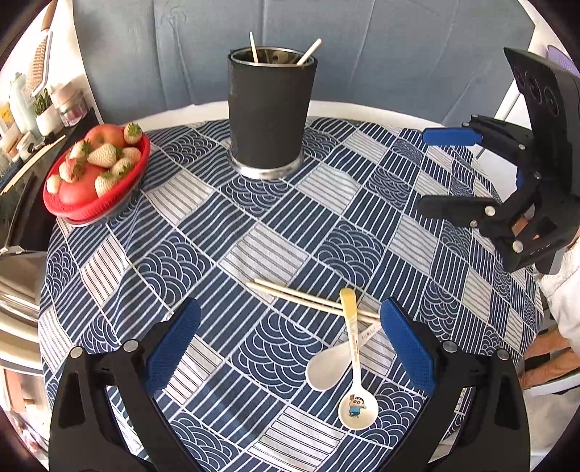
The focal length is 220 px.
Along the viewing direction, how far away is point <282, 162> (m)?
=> 0.297 m
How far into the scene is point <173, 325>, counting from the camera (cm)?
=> 8.2 cm
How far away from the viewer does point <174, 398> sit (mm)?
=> 155 mm
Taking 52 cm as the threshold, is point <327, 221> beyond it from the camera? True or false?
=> false
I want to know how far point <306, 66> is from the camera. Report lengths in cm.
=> 18.5 cm
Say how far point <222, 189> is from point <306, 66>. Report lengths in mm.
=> 185 mm
